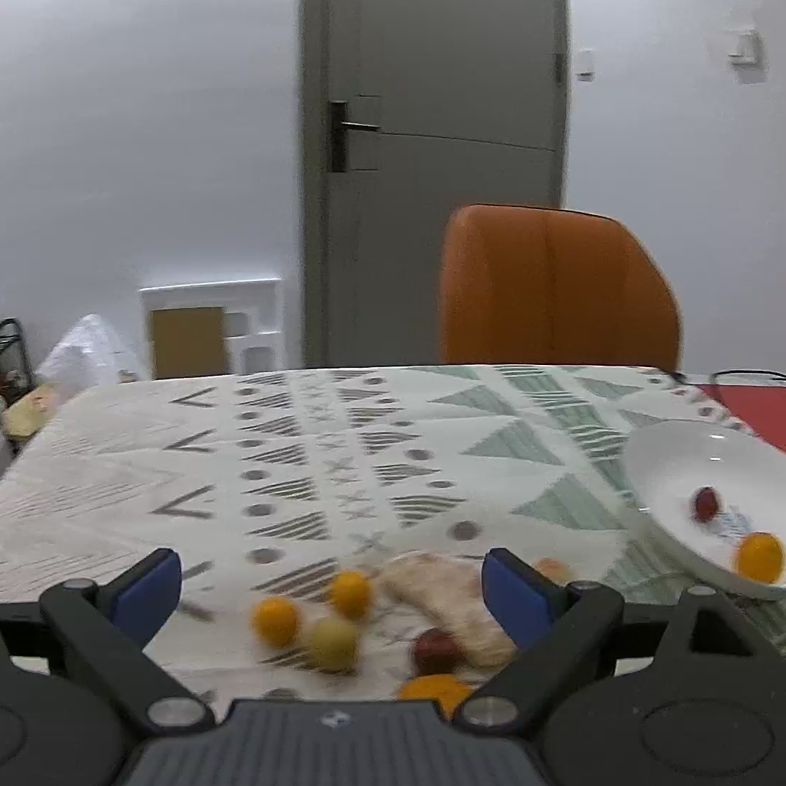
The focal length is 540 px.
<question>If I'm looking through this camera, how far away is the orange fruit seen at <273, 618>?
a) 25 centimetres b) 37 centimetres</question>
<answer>a</answer>
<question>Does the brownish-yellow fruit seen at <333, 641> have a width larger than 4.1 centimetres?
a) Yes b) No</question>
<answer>b</answer>
